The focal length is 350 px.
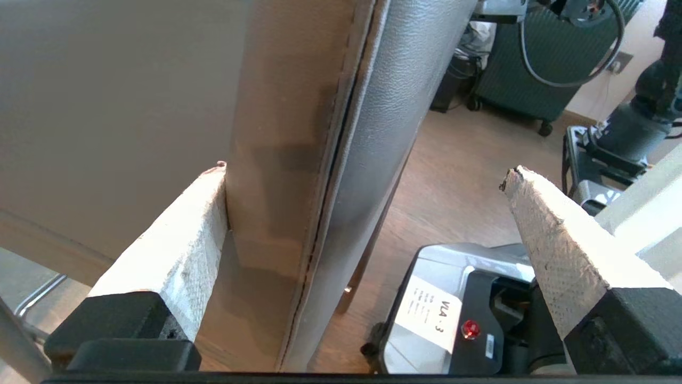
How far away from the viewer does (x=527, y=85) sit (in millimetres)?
1501

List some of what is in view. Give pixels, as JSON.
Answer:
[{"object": "grey stool", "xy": [331, 160]}]
